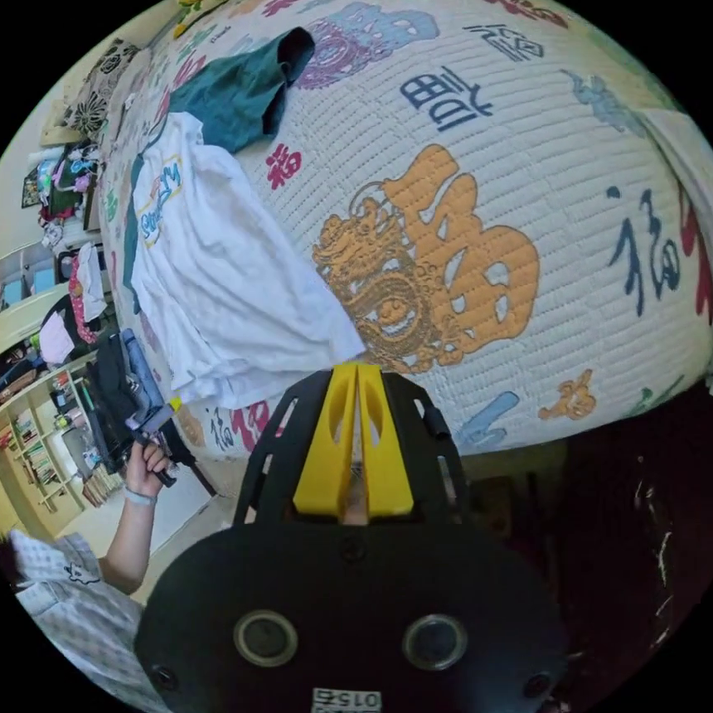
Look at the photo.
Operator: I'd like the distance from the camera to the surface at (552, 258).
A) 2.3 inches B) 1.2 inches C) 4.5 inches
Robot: C) 4.5 inches
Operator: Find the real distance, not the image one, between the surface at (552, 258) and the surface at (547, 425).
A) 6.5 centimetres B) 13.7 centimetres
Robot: B) 13.7 centimetres
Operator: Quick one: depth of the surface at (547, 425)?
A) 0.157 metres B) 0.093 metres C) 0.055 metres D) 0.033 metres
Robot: A) 0.157 metres
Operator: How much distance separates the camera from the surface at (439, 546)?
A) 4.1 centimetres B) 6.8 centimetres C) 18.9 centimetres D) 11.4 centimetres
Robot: A) 4.1 centimetres
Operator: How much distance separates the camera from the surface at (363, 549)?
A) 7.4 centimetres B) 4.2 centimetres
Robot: B) 4.2 centimetres
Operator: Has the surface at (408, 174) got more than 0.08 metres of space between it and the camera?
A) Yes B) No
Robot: A) Yes
